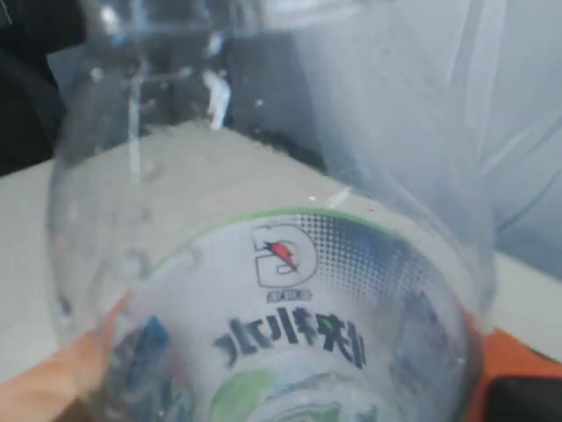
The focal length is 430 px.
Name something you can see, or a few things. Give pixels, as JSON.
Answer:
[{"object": "bottle", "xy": [281, 290]}]

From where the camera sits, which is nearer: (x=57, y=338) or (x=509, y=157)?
(x=57, y=338)

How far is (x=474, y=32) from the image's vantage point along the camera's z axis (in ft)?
1.69

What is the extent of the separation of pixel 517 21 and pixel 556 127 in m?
0.12

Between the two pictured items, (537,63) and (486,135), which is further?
(486,135)

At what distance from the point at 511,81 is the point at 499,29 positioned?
0.198 ft

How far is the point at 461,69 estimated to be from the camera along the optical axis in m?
0.55

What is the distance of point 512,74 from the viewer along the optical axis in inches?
19.70

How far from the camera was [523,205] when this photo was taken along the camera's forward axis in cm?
55.6

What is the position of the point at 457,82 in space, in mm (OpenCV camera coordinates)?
(227, -141, 557)

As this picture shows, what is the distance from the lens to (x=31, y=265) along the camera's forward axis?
0.52 meters

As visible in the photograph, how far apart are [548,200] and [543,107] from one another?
0.381 feet

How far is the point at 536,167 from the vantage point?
0.52 metres

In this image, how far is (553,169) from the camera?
0.51m

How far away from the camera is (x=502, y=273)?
0.48 meters

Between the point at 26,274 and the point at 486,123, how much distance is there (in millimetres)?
587

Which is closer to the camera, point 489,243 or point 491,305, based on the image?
point 491,305

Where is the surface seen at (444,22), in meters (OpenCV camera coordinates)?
(0.203, -0.209, 0.537)
